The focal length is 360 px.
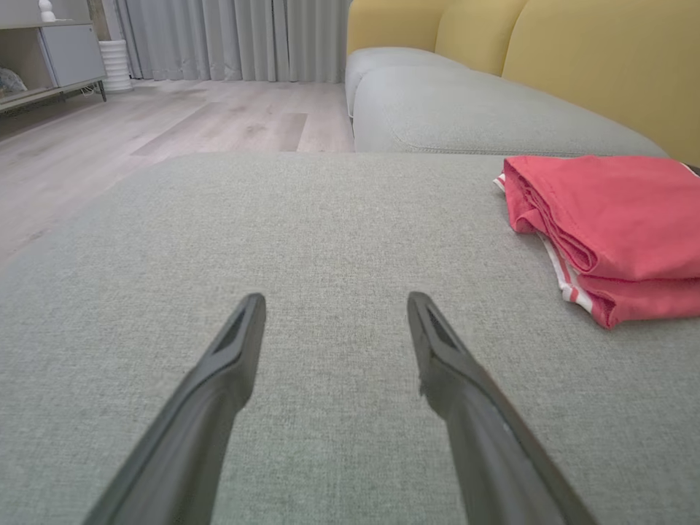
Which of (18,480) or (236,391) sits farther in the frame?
(18,480)

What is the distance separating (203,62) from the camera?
3.35 m

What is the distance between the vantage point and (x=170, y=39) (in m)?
3.23

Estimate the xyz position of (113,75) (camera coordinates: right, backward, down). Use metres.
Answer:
(-1.826, -2.665, -1.449)

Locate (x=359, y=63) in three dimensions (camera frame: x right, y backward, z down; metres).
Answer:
(0.047, -1.924, -1.063)

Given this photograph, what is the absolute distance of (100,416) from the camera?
152 millimetres

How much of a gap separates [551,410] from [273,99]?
2878 millimetres

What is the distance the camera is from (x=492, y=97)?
2.786ft

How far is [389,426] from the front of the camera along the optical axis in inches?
6.13

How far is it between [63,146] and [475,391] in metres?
2.17

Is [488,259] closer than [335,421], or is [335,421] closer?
[335,421]

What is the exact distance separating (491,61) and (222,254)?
1.76m

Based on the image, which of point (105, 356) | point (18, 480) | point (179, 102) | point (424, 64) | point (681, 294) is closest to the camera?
point (18, 480)

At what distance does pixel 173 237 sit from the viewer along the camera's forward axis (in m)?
0.27

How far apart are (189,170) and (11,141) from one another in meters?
2.04

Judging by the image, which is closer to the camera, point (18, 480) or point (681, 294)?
point (18, 480)

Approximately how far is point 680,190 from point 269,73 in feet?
12.36

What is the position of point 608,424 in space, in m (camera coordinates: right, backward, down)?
(0.119, -0.160, 0.075)

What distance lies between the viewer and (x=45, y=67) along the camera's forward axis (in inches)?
76.43

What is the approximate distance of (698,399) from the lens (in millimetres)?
170

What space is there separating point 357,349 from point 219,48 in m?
3.91

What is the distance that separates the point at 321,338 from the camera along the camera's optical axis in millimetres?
189

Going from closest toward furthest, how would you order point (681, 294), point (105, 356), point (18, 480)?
1. point (18, 480)
2. point (105, 356)
3. point (681, 294)
